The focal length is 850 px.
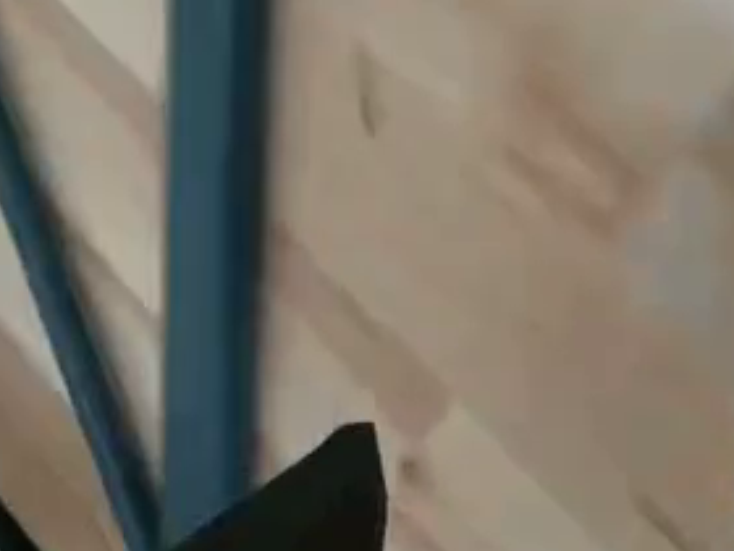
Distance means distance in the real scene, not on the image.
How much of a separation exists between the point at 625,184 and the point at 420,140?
0.136ft

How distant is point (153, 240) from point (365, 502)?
0.445 feet

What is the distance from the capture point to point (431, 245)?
16.5 centimetres

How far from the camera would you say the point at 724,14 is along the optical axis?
0.414 ft

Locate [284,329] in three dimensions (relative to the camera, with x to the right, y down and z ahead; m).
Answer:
(-0.017, 0.012, 0.190)

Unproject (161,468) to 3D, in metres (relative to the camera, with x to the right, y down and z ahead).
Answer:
(-0.050, 0.048, 0.219)

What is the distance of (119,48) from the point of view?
0.206 metres

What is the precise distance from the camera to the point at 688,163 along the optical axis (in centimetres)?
13.2

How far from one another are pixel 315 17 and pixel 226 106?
0.090 feet

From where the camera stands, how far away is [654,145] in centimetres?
13.6

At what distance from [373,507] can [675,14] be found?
91mm

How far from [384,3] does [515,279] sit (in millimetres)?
57

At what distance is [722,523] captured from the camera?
0.444ft

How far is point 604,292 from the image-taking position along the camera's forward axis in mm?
144

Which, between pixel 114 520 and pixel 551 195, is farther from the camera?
pixel 114 520

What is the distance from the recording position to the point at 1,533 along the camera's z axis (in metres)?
0.254

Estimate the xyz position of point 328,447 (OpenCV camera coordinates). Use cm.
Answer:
(-0.4, 1.9, 9.5)

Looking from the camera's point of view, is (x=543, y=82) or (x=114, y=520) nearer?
(x=543, y=82)

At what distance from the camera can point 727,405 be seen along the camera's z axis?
0.133 metres

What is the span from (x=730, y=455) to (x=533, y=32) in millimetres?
79

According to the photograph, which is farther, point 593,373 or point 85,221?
point 85,221
